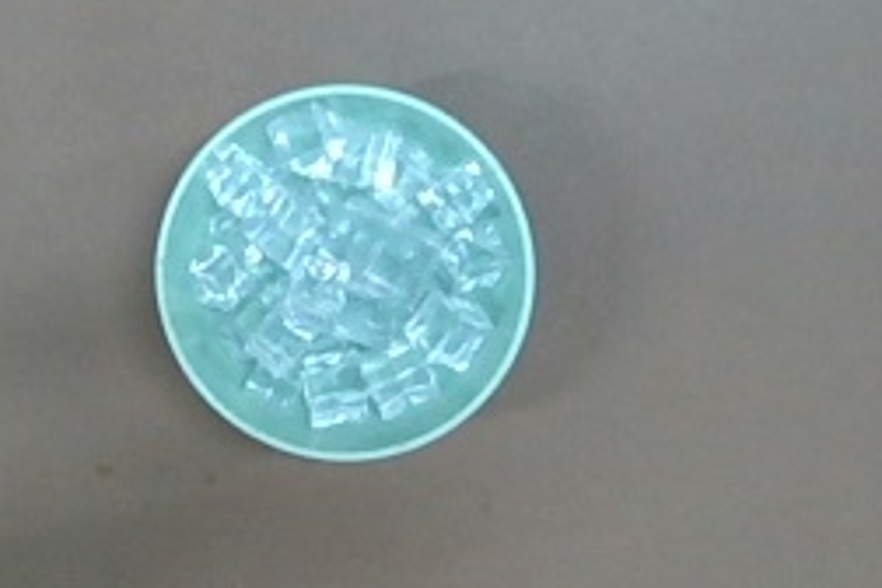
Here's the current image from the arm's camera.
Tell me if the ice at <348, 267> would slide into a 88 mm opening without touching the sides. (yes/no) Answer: no
